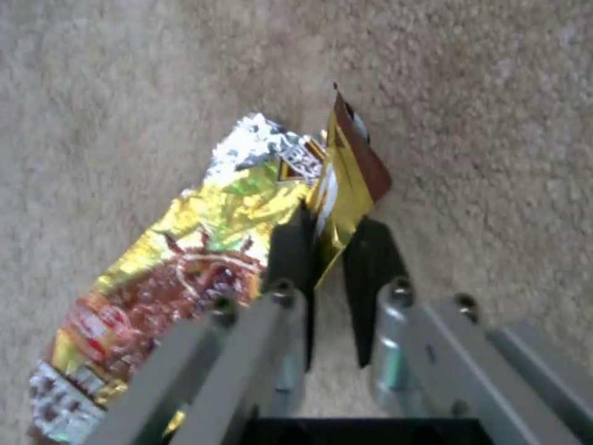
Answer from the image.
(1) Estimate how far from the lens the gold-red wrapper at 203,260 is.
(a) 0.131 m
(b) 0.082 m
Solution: a
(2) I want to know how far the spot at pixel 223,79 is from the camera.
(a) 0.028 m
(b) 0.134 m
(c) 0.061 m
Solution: b
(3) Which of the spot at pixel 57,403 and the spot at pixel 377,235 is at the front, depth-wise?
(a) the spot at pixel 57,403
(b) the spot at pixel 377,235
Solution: b
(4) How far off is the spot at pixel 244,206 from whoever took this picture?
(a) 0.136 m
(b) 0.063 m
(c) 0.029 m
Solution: a
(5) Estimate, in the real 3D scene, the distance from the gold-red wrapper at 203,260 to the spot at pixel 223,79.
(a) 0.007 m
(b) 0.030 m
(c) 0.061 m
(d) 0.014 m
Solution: c
